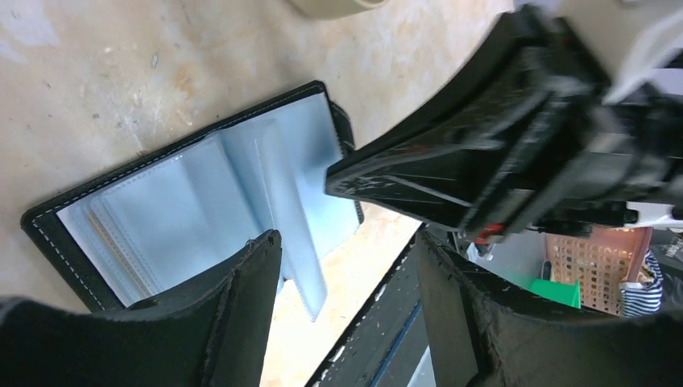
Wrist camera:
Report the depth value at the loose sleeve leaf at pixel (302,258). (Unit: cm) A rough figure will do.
I'd say 18 centimeters.

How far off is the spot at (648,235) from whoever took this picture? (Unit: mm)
The depth is 644 millimeters.

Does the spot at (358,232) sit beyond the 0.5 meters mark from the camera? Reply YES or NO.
NO.

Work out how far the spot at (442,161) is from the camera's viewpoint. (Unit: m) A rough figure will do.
0.18 meters from the camera.

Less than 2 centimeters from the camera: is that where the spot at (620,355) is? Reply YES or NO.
NO.

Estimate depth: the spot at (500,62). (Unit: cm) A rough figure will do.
Looks like 14 centimeters.

